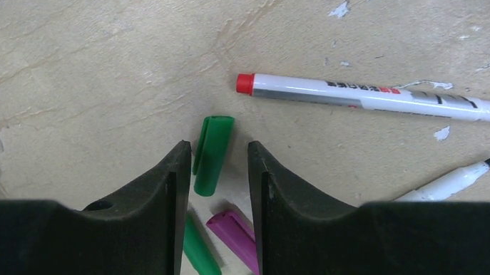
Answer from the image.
1. If only the gripper can be moved, which way, right or left, should it go in the camera image to line up with the red-ended pen at <370, 97>?
[1] left
[2] right
[2] right
2. If the magenta cap at <235, 236> were nudged slightly to the right from the camera's view, would the magenta cap at <235, 236> and the green-tipped pen at <456, 179> end up closer together or further apart?
[1] further apart
[2] closer together
[2] closer together
3. Would denying that the green-tipped pen at <456, 179> is to the right of the green cap at <213, 154> be a mistake?
[1] no
[2] yes
[2] yes
4. With y pointing up, when moving the mouse from the green cap at <213, 154> to the magenta cap at <235, 236>, is the vertical offset negative or positive?
[1] positive
[2] negative
[2] negative
5. If the green cap at <213, 154> drifted to the right in the image, would it gain clearance from the red-ended pen at <370, 97>?
[1] no
[2] yes
[1] no
